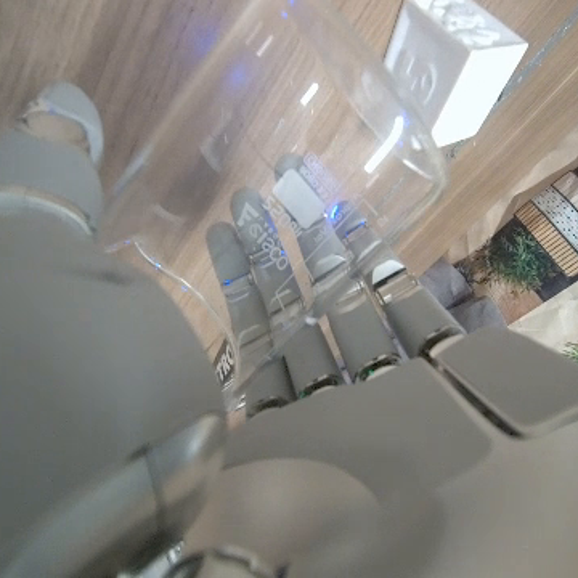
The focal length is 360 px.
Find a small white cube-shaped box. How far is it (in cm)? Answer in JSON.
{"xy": [456, 50], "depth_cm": 18.1}
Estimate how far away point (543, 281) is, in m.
0.518
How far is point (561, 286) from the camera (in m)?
0.506
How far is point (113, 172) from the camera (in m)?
0.166
